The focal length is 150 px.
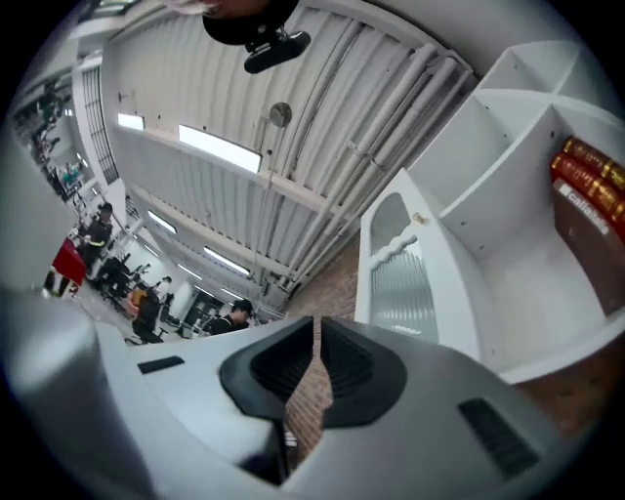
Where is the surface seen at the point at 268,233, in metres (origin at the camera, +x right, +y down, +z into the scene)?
(-0.886, -0.190, 2.635)

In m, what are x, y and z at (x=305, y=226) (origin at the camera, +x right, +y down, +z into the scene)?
(-0.170, -0.283, 2.275)

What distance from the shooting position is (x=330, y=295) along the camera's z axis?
1.497 metres

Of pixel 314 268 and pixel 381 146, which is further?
pixel 314 268

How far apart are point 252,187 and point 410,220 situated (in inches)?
84.05

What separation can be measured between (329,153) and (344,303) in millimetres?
1474

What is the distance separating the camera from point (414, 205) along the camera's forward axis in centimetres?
36.0

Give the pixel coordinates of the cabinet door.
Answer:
[397,279]

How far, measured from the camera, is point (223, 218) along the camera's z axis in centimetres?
262.7

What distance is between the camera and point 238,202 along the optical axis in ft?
7.337

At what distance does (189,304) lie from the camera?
4.731m

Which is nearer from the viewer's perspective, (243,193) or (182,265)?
(243,193)

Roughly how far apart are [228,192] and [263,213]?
2.348ft

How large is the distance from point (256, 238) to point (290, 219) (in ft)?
3.327

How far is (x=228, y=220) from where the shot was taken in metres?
2.632

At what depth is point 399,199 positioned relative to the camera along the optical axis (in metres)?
0.482

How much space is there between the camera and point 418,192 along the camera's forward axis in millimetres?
364

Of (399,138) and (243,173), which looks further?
(243,173)
